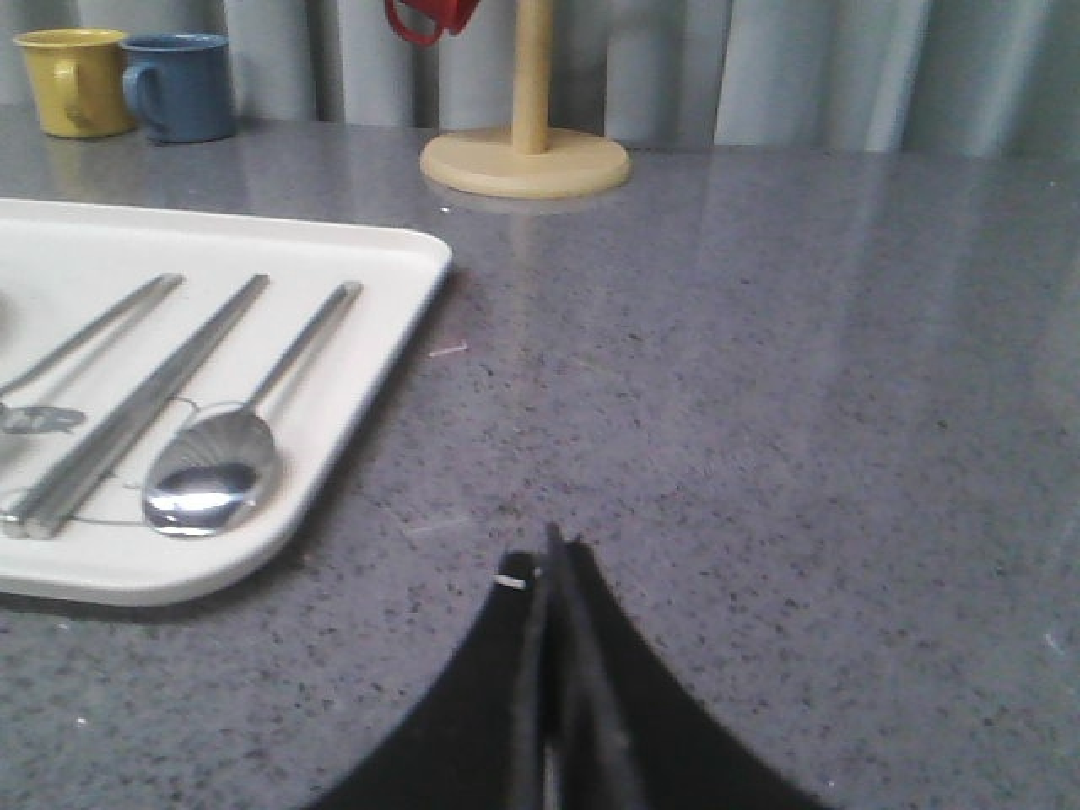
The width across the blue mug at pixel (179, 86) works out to 75 mm.
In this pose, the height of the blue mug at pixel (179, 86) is 65 mm.
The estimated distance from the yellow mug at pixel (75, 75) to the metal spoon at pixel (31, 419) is 405 mm.
